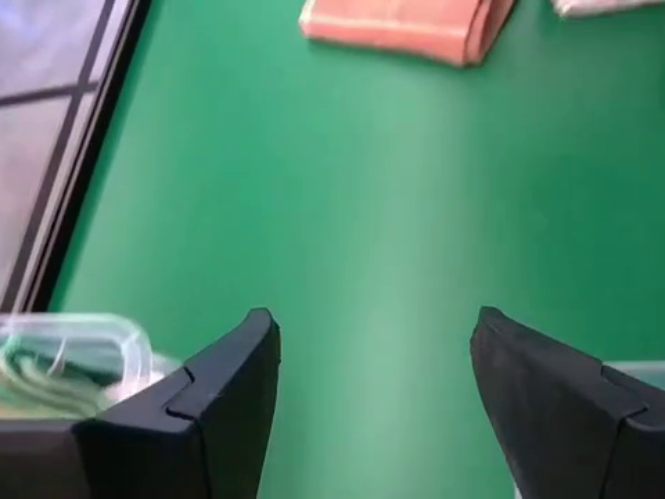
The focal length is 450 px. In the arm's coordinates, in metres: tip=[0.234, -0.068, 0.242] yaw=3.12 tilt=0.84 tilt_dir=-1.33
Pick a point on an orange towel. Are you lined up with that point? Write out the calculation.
Orange towel: at (444, 29)
Going straight down, the gripper lands at: (443, 427)
Offset right in the image ≈ 0.040 m
Offset up in the image ≈ 0.329 m
Image right, in the arm's axes = (cos(yaw), sin(yaw)) = (cos(3.12), sin(3.12)) = (-1.000, 0.022)
Image up, in the arm's axes = (-sin(yaw), cos(yaw)) = (-0.022, -1.000)
Move = offset right × image right + offset up × image up = 0.040 × (-1.000, 0.022) + 0.329 × (-0.022, -1.000) = (-0.047, -0.328) m
New position = tip + move = (0.234, -0.068) + (-0.047, -0.328) = (0.187, -0.396) m
Distance to move = √((-0.047)² + (-0.328)²) = 0.331 m
Lined up (within 0.02 m)? 0.331 ≥ 0.02, so no
